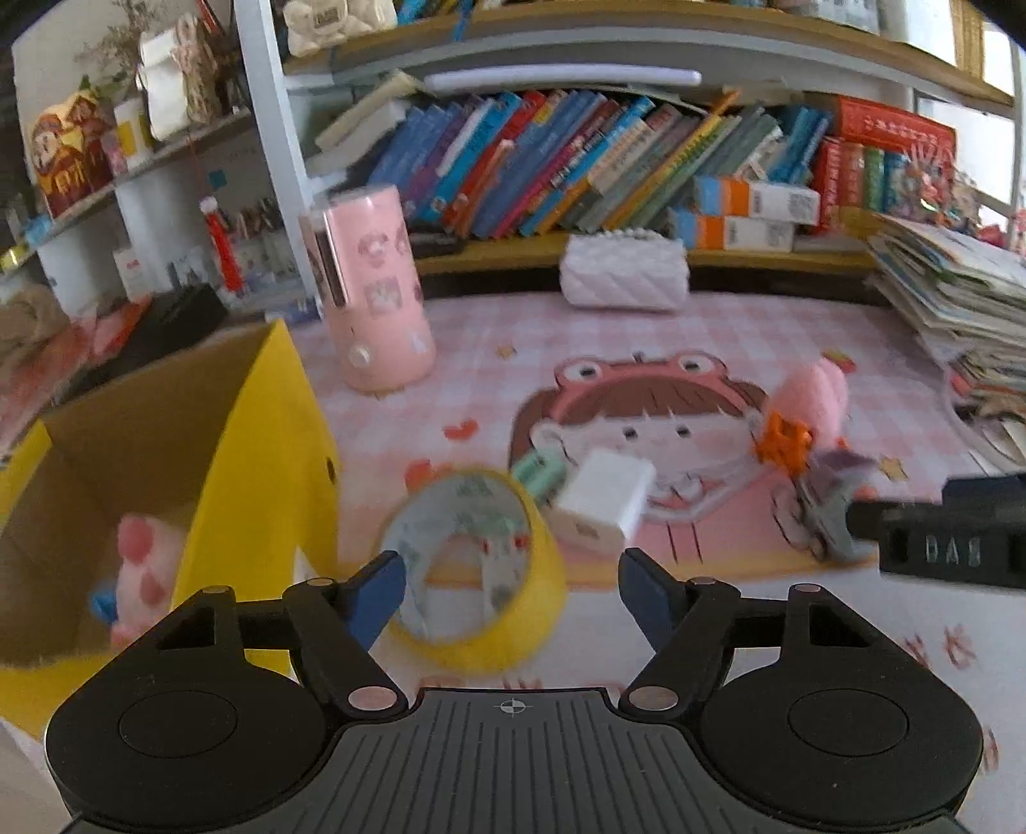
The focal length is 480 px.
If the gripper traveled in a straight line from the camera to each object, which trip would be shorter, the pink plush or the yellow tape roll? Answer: the pink plush
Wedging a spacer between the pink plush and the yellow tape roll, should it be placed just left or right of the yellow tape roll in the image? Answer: left
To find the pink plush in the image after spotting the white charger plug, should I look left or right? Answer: left
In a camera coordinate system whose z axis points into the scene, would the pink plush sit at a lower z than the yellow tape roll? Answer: yes
